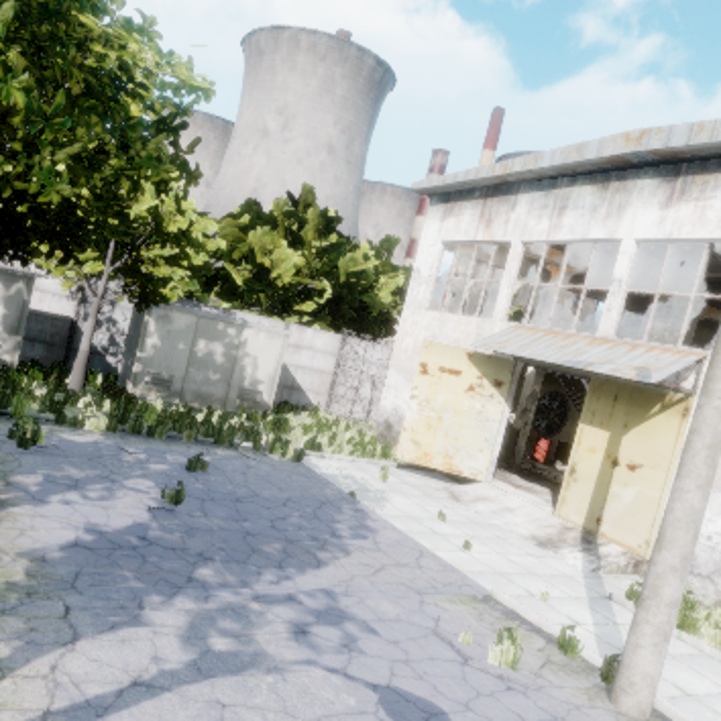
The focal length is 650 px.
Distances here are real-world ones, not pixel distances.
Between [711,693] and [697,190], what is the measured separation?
11.5 meters

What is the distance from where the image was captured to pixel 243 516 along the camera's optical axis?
12.5 meters

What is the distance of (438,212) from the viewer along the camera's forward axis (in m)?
25.1

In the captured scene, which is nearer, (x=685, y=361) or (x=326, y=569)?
(x=326, y=569)

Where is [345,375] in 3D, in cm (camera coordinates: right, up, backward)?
(-80, -70, -2904)

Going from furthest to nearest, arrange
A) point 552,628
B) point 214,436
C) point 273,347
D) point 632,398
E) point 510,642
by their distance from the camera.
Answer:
1. point 273,347
2. point 214,436
3. point 632,398
4. point 552,628
5. point 510,642

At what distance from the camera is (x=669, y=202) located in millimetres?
17157

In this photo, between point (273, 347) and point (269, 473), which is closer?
point (269, 473)

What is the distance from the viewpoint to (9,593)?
7341 mm

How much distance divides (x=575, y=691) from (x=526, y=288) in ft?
112

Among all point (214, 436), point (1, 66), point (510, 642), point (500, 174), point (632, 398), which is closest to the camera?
point (1, 66)

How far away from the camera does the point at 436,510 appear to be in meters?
17.1

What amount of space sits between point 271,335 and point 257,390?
2.12 meters

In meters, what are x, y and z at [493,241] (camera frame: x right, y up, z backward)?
(4.36, 3.98, -22.46)

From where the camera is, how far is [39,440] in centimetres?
1355

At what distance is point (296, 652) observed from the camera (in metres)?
7.88

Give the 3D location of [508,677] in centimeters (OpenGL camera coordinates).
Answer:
(189, -414, -869)

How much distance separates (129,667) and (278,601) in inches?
111

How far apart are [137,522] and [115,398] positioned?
10.5 m

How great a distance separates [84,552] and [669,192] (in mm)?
15839

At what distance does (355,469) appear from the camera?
1956 cm

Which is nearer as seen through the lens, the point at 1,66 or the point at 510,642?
the point at 1,66

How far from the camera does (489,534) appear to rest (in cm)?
1601
